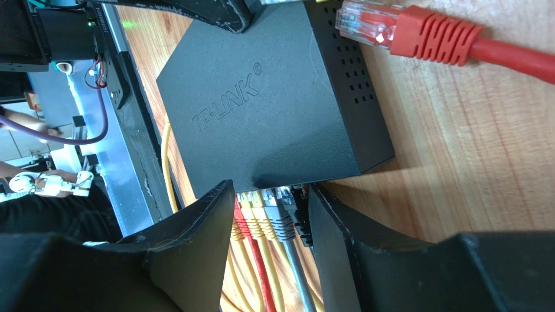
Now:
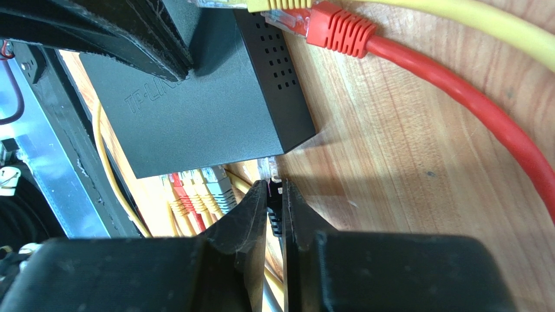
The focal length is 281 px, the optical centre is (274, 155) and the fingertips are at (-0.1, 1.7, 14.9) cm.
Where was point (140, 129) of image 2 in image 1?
[204, 148]
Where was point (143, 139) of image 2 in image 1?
[205, 157]
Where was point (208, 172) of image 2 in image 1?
[268, 194]
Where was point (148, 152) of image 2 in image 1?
[209, 171]
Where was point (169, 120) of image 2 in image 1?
[233, 139]
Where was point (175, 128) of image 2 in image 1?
[238, 147]
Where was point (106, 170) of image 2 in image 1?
[169, 192]
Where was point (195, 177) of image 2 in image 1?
[254, 200]
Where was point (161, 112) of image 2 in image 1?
[225, 130]
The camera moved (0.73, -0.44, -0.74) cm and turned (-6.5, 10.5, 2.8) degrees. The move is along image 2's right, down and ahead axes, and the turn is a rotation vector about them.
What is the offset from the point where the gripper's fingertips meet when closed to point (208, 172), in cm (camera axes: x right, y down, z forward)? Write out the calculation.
Same point in image 1: (268, 194)
Lens distortion: small
Corrected for the turn = (268, 194) rotated by (6.5, -10.5, -2.8) degrees = (217, 164)
Shift in x = 217 - 208 = 9 px, too small to triangulate
Depth by eye ~ 16.6 cm
Right of the camera = (x - centre x) * depth / focal length = (208 - 274) * 16.6 / 281 = -3.9 cm
Down from the camera = (y - centre y) * depth / focal length = (172 - 155) * 16.6 / 281 = 1.0 cm
From the fingertips = (right, down, depth) - fingertips = (-3.9, 1.0, 16.6) - (-0.1, 1.7, 14.9) = (-3.8, -0.7, 1.7) cm
Would the fingertips close on that exact spot? no
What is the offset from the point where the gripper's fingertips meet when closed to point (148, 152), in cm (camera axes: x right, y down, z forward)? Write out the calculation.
Same point in image 1: (209, 171)
Lens distortion: small
Corrected for the turn = (209, 171) rotated by (6.5, -10.5, -2.8) degrees = (152, 144)
Shift in y = 144 - 152 = -8 px, too small to triangulate
Depth by eye ~ 18.8 cm
Right of the camera = (x - centre x) * depth / focal length = (148 - 274) * 18.8 / 281 = -8.4 cm
Down from the camera = (y - centre y) * depth / focal length = (152 - 155) * 18.8 / 281 = -0.2 cm
From the fingertips = (right, down, depth) - fingertips = (-8.4, -0.2, 18.8) - (-0.1, 1.7, 14.9) = (-8.3, -1.9, 3.9) cm
Would the fingertips close on that exact spot? no
